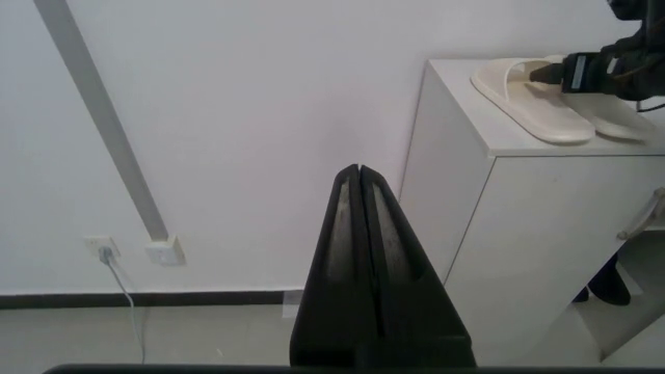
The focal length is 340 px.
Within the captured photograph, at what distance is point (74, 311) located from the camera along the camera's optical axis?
968 millimetres

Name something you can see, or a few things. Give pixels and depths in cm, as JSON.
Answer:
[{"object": "cabinet", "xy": [457, 208], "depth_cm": 44.1}]

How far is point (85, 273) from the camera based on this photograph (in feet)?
2.895

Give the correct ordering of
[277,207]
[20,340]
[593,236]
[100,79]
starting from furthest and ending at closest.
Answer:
1. [20,340]
2. [277,207]
3. [100,79]
4. [593,236]

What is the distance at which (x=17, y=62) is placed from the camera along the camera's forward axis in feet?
1.722

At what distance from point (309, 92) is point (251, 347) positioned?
2.287 feet

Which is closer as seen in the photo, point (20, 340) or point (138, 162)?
point (138, 162)

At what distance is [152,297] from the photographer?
3.127ft

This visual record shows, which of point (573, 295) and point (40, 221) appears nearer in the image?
point (573, 295)

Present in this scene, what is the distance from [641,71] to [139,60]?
62.9cm

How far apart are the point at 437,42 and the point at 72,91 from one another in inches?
23.52

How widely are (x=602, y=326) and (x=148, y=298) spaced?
1.159 metres

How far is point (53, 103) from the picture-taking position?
0.570 m

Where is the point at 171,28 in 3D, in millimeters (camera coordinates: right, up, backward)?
(-237, 242, -503)

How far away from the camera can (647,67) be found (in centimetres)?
30.1

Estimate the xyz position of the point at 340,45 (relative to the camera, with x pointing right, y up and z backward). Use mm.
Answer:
(13, 228, -531)

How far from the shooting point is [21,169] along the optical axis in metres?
0.658

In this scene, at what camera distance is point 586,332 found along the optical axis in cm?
83.2
